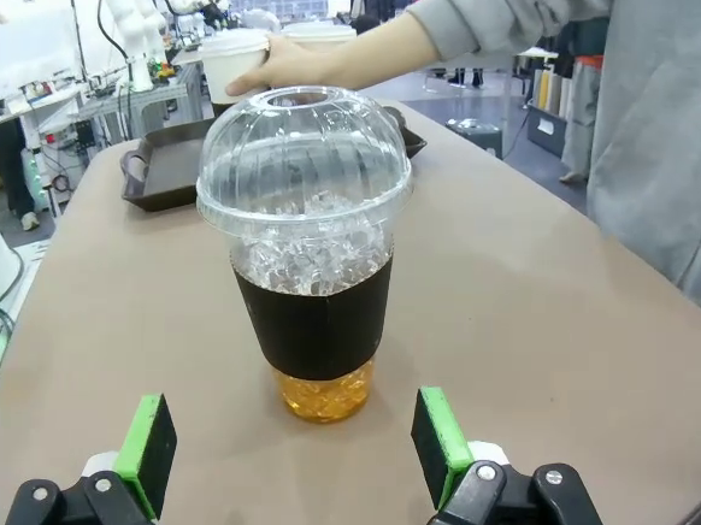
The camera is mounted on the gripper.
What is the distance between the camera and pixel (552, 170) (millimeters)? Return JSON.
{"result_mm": 2806}
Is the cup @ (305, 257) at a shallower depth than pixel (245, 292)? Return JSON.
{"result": true}
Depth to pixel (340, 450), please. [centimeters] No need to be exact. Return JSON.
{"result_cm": 23}
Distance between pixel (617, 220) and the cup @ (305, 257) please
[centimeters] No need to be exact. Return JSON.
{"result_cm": 42}
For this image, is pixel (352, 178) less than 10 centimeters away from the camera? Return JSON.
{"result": false}
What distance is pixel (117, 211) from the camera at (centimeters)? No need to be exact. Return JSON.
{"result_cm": 49}
